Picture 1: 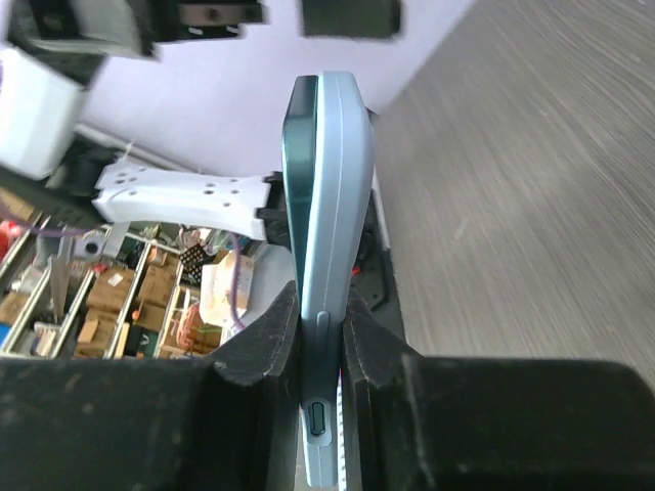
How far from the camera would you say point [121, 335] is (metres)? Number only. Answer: 3.2
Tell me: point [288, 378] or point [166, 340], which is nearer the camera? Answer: point [288, 378]
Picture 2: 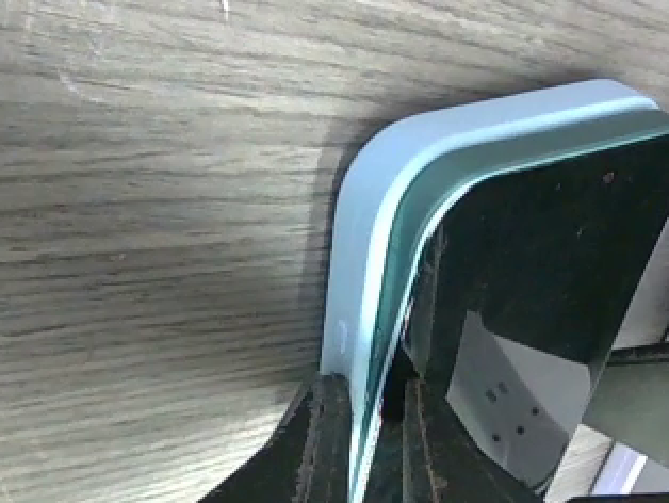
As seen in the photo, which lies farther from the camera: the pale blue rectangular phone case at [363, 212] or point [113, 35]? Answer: pale blue rectangular phone case at [363, 212]
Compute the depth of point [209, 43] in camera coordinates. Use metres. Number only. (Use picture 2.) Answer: 0.1
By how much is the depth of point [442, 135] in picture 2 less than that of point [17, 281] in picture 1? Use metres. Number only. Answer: 2.8
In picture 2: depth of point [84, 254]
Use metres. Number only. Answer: 0.1
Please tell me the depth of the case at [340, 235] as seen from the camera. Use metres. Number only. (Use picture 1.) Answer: 0.1
